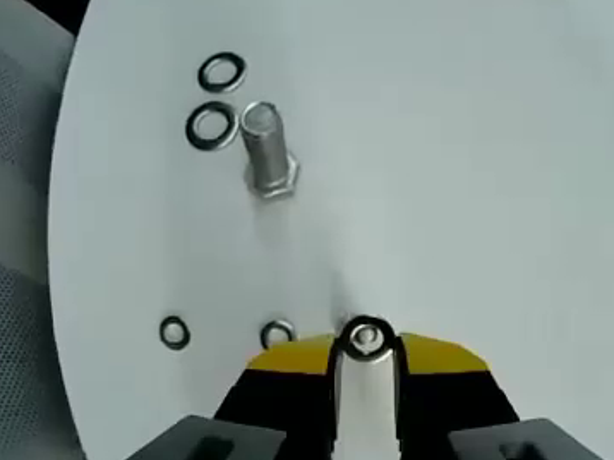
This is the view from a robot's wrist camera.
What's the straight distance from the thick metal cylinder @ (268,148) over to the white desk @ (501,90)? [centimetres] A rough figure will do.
About 19 cm

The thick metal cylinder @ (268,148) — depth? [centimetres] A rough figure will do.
About 16 cm

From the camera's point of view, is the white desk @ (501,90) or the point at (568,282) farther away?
The white desk @ (501,90)

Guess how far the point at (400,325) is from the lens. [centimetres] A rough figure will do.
About 19 cm

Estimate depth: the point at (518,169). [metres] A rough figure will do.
About 0.21 m

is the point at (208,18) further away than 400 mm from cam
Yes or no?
No

